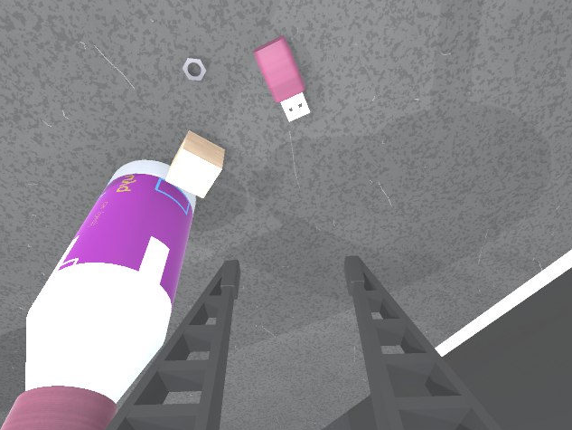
Query: What's the camera's distance to the spot at pixel column 543, row 86?
Result: about 18cm
Query: Checking: how far is the nut at column 190, row 72 from the USB stick at column 283, row 76?
Result: about 4cm
Query: Tell me how far it is between the cube at column 196, row 165 and the bottle at column 105, row 304.
Result: about 8cm
Query: What's the range from the camera to the bottle at column 105, row 304?
Result: about 12cm
Query: Now determine: the spot at pixel column 518, row 257 or the cube at column 196, row 165, which is farther from the camera?
Result: the spot at pixel column 518, row 257
Query: Please tell me the depth of the USB stick at column 283, row 76 as seen from the camera.
Result: about 16cm
Query: Give me the depth of the nut at column 190, row 72.
Result: about 16cm
